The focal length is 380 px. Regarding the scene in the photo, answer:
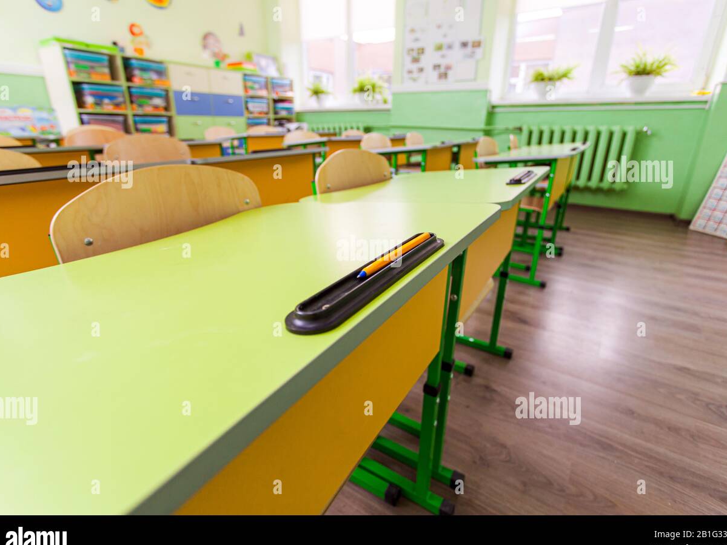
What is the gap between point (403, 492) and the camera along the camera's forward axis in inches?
43.2

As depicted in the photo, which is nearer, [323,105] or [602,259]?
[602,259]

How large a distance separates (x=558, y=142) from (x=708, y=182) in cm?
144

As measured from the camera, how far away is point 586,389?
1.49 metres

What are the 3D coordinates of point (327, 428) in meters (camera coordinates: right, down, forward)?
(-0.05, 0.22, 0.53)

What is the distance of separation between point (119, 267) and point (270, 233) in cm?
26

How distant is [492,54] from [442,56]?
0.61 m

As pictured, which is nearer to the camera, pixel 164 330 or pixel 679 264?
pixel 164 330

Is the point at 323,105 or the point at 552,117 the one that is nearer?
the point at 552,117

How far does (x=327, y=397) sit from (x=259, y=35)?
7.09 meters

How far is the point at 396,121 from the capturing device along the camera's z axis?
532cm

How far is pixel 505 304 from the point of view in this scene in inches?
86.0

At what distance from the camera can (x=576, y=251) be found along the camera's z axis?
9.90 ft

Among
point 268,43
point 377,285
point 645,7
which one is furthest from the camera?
point 268,43

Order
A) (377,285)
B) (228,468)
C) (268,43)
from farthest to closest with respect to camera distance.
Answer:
(268,43) > (377,285) > (228,468)

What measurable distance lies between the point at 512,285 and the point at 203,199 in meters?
2.05

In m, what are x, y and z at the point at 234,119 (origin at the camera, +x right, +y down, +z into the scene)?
(-1.89, -2.24, 5.70)

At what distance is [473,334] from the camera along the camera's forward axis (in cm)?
189

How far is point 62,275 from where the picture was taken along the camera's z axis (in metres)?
0.56

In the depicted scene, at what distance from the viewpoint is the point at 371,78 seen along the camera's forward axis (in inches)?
220

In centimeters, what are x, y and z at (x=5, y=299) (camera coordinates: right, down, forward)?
(-45, 3, 49)

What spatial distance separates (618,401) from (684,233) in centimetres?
304

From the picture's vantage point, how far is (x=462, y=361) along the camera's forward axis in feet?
5.50
